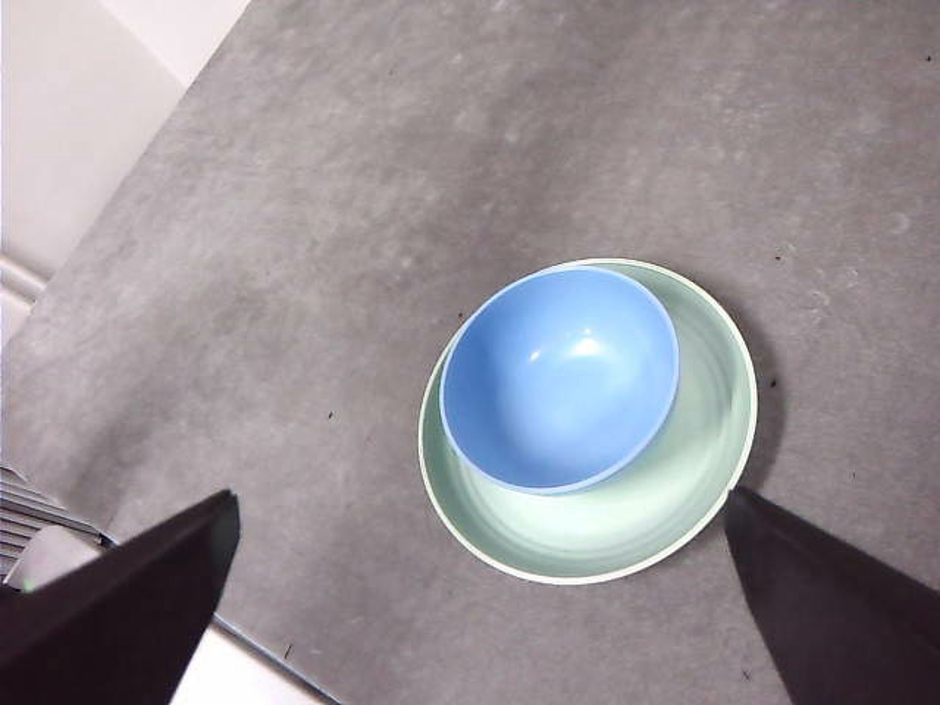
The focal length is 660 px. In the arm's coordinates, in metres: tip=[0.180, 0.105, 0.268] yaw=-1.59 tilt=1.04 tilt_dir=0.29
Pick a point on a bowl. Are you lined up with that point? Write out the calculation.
Bowl: pixel (558, 373)
Where the gripper would land, going straight down: (727, 684)
Error right in the image ≈ -0.064 m
Error up in the image ≈ 0.178 m
Image right, in the arm's axes = (cos(yaw), sin(yaw)) = (cos(-1.59), sin(-1.59)) = (-0.019, -1.000)
Image up, in the arm's axes = (-sin(yaw), cos(yaw)) = (1.000, -0.019)
Move = error right × image right + error up × image up = -0.064 × (-0.019, -1.000) + 0.178 × (1.000, -0.019) = (0.179, 0.061) m
New position = tip + move = (0.180, 0.105) + (0.179, 0.061) = (0.359, 0.166) m
Distance to move = √(0.179² + 0.061²) = 0.189 m
Lined up (within 0.02 m)? 0.189 ≥ 0.02, so no
